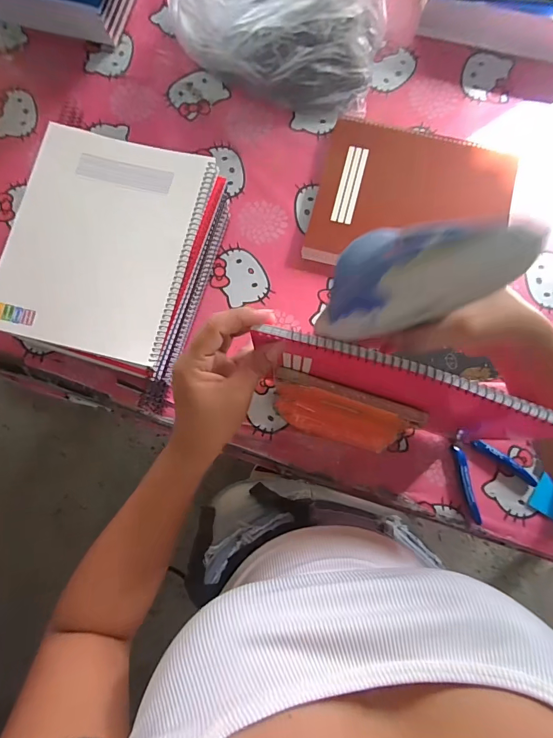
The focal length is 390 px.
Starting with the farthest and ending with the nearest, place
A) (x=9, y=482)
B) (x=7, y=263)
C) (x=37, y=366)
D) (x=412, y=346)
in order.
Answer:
(x=9, y=482) → (x=37, y=366) → (x=7, y=263) → (x=412, y=346)

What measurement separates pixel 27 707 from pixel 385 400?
1.189 feet

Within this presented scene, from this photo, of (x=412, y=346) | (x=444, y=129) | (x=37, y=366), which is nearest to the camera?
(x=412, y=346)

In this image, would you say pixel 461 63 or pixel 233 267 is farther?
pixel 461 63

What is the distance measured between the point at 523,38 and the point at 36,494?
1.762 meters

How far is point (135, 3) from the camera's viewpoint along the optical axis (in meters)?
0.629

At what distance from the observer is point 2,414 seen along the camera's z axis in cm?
138.2

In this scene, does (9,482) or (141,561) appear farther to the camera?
(9,482)

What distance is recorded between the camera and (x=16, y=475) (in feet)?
4.570

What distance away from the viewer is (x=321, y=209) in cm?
53.8

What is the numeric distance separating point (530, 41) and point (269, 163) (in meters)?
0.382

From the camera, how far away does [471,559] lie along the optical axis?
124.9 centimetres

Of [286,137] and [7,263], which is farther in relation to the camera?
[286,137]

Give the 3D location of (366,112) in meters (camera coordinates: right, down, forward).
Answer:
(0.128, -0.361, 0.586)

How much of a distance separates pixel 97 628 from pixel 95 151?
1.620ft

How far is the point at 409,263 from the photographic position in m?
0.194

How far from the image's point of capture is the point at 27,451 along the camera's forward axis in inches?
55.28

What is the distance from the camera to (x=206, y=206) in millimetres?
459

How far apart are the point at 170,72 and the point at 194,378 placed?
1.822 ft

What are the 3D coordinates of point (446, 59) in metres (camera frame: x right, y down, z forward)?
(0.243, -0.439, 0.597)

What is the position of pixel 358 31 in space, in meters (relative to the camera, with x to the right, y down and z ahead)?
(0.107, -0.440, 0.550)

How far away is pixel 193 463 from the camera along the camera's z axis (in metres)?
0.302

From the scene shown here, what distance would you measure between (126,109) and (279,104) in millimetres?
224
